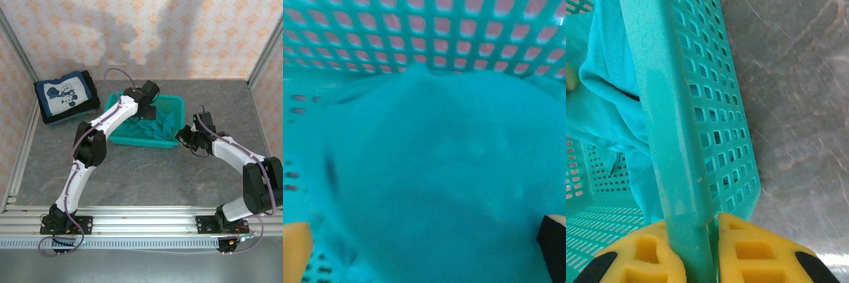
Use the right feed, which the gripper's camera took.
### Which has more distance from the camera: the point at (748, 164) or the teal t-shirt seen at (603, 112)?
The teal t-shirt seen at (603, 112).

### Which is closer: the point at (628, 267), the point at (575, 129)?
The point at (628, 267).

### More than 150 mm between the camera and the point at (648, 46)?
No.

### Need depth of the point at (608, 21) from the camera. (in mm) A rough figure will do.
149 mm.

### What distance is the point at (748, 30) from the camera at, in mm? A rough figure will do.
154 mm.

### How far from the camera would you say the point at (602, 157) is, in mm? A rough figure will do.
266 mm.

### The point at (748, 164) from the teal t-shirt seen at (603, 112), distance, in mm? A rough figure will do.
125 mm.

